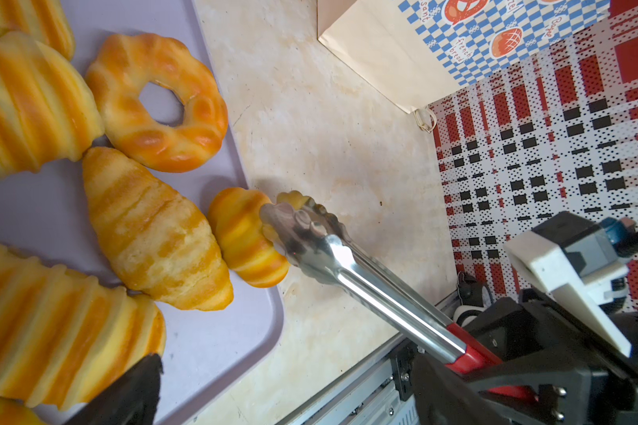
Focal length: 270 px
If every pixel's y were replaced by height minus y, which side would the croissant at (x=14, y=327) land on, right or left?
left
Is pulling the donut at (x=143, y=59) to the right in the photo a way to move it away from the croissant at (x=14, y=327)?
yes
Sliding the longer bread at (x=1, y=113) toward the donut at (x=143, y=59)? Push it left or right, as the camera sees it?
right
If you ran a tape measure from the lens to each object, which of the donut at (x=143, y=59) or the longer bread at (x=1, y=113) would give the smaller reading?
the longer bread
With x growing to the right, is centre_x minus the longer bread at (x=1, y=113)'s x less than zero?
no
